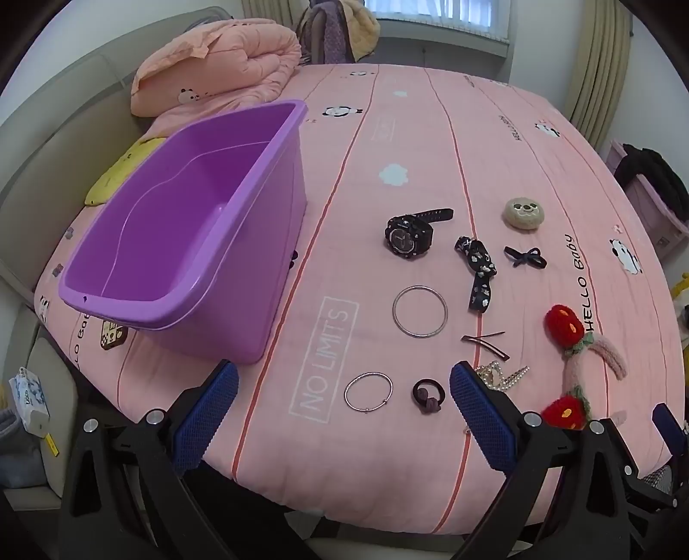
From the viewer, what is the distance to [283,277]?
348 millimetres

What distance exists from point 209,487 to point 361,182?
0.540m

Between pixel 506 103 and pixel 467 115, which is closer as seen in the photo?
pixel 467 115

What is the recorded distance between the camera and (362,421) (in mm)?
257

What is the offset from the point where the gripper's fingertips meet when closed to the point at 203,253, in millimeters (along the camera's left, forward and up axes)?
(92, 23, 57)

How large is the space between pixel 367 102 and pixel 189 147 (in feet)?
2.051

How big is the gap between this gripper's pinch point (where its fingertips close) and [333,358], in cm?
17.4

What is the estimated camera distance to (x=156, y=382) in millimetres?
284

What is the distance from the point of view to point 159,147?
11.90 inches

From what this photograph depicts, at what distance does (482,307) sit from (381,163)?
0.363m

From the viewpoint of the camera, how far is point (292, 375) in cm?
28.9

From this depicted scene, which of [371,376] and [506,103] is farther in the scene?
[506,103]

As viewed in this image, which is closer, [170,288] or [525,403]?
[525,403]

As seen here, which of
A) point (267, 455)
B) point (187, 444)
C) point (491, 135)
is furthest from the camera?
point (491, 135)

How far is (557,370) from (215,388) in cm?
38.0

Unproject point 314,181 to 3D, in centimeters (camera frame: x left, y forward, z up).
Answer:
(6.0, 48.4, 20.9)

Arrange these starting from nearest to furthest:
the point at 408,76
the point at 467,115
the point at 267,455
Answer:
1. the point at 267,455
2. the point at 467,115
3. the point at 408,76

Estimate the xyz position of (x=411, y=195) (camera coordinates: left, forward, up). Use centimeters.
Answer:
(-11.9, 44.1, 16.6)

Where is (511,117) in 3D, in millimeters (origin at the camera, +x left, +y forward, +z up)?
(-597, 655, 611)

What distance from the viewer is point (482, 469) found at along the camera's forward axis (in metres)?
0.211

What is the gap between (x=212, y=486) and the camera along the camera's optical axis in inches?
8.44

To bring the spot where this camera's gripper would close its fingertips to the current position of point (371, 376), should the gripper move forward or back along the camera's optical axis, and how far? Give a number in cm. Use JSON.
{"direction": "forward", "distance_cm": 15.3}

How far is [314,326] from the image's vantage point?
321 mm

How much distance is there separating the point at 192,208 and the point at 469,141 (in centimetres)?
66.0

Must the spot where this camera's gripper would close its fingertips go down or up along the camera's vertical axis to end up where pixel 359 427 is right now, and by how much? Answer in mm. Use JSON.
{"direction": "down", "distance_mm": 113}

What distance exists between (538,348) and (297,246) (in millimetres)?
378

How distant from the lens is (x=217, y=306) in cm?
18.7
